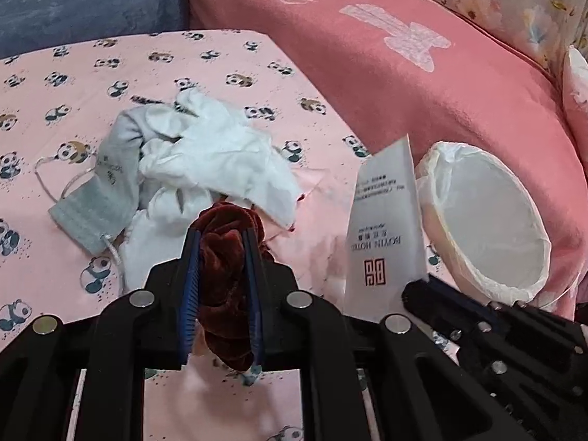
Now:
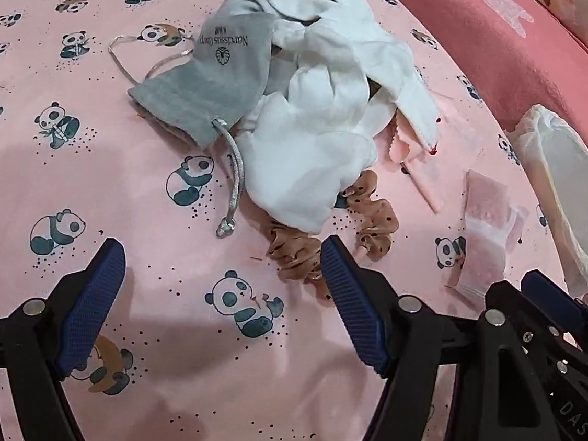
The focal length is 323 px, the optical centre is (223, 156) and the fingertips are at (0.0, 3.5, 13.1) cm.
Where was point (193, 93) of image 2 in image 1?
[92, 211]
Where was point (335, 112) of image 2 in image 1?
[185, 223]
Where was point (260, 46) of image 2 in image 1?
[129, 175]
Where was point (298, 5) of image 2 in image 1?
[169, 122]
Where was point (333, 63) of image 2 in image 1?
[180, 186]
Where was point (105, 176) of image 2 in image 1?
[40, 275]
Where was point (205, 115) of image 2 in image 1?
[96, 232]
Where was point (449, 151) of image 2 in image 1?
[318, 220]
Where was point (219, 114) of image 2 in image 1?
[106, 230]
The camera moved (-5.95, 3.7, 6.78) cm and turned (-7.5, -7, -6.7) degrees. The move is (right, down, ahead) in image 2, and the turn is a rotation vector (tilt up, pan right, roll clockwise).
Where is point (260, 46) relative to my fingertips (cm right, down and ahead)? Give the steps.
Same point in image 1: (129, 175)
Lens distortion: small
With the camera's turn undone = (129, 175) rotated by (7.5, 7, 6.7) degrees = (171, 124)
Disparity in x = 171 - 260 = -89 px
Pixels from centre = 171 - 223 = -52 px
Depth = (focal length · move right - pixels from centre · move ahead) / disparity = (323 · (-5.95) - (-52) · 6.78) / (-89) = (-1921.85 - (-352.56)) / (-89) = -1569.29 / (-89) = 17.6 cm
Right of the camera ≈ 2.1 cm
Down from the camera ≈ -6.3 cm
Offset = (right, down, depth) - fingertips = (2.1, -6.3, 17.6) - (0.0, 3.5, 13.1) = (2.1, -9.8, 4.5) cm
If I closed now, would that point be between the fingertips? no
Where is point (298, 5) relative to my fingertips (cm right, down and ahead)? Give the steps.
Same point in image 1: (169, 122)
Lens distortion: too large to triangulate
Depth ≈ 20.4 cm
Right of the camera ≈ 5.2 cm
Down from the camera ≈ -10.6 cm
Offset = (right, down, depth) - fingertips = (5.2, -10.6, 20.4) - (0.0, 3.5, 13.1) = (5.2, -14.1, 7.3) cm
If I closed now, would that point be between the fingertips? no
